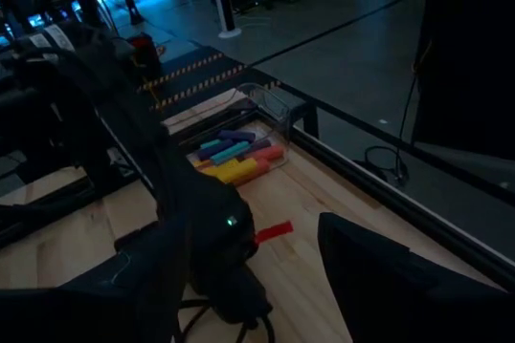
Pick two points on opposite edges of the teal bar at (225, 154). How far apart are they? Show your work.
True size: about 8.0 cm
Edges: (212, 161), (248, 144)
Apparent size = sqrt((248 - 212)^2 + (161 - 144)^2) = 40 px
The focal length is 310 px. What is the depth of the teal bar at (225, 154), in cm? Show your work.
Depth = focal length * true size / apparent size = 310 * 8.0 / 40 = 62.0 cm
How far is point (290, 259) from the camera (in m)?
0.443
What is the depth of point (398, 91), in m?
2.197
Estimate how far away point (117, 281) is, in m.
0.061
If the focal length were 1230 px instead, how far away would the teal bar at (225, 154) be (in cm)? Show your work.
Depth = focal length * true size / apparent size = 1230 * 8.0 / 40 = 246.0 cm
